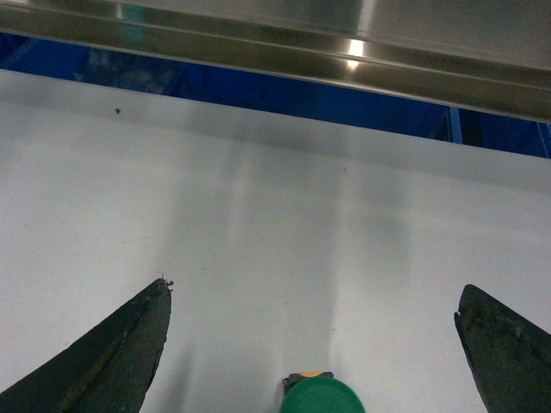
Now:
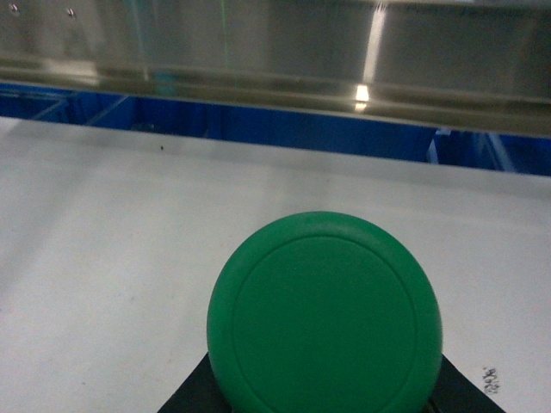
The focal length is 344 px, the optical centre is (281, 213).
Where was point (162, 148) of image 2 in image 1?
[117, 111]
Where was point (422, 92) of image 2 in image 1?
[505, 63]
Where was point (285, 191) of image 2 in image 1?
[286, 184]
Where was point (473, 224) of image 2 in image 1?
[528, 238]
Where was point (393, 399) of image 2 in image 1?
on the gripper
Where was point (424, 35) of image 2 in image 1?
out of view
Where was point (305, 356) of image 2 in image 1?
out of view
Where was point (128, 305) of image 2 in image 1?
hidden
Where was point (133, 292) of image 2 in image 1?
hidden
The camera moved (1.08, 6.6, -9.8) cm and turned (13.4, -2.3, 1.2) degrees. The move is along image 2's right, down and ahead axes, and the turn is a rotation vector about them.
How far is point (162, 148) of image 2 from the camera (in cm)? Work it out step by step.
Match in image 1: (117, 111)
Lens distortion: small
With the camera's turn undone = (117, 111) rotated by (-13.4, 2.3, -1.2) degrees = (138, 198)
Disparity in y = 198 - 148 = 50 px
Pixels from centre = 198 - 213 = -15 px
Depth = (focal length × move down - pixels from centre × move ahead) / disparity = (344 × 6.6 - (-15) × (-9.8)) / 50 = (2270.4 - 147) / 50 = 2123.4 / 50 = 42.5 cm
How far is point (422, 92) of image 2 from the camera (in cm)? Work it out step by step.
Match in image 1: (505, 63)
Lens distortion: small
With the camera's turn undone = (505, 63) rotated by (-13.4, 2.3, -1.2) degrees = (506, 144)
Disparity in x = 506 - 422 = 84 px
Pixels from centre = 506 - 281 = 225 px
Depth = (focal length × move right - pixels from centre × move ahead) / disparity = (344 × 1.08 - 225 × (-9.8)) / 84 = (371.52 - (-2205)) / 84 = 2576.52 / 84 = 30.7 cm
